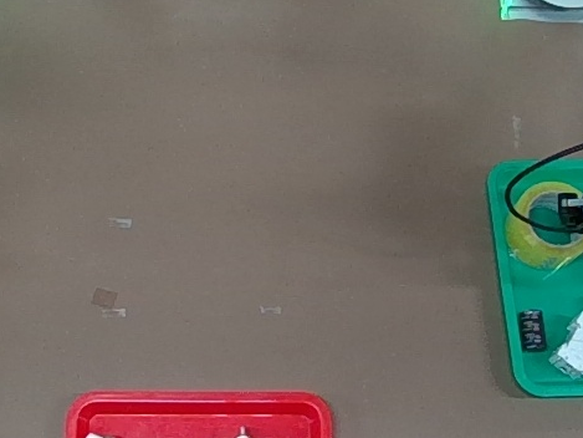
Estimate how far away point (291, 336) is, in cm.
109.4
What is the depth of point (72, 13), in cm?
126.3
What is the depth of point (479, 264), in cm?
112.5
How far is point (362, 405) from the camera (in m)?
1.062
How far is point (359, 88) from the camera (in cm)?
121.5
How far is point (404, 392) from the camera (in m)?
1.067
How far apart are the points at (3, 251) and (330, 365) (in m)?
0.478
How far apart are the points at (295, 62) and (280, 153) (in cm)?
15.3
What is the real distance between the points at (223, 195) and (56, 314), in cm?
28.7
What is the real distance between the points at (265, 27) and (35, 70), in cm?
35.5
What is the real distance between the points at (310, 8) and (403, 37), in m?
0.151
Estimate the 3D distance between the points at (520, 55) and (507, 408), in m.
0.540
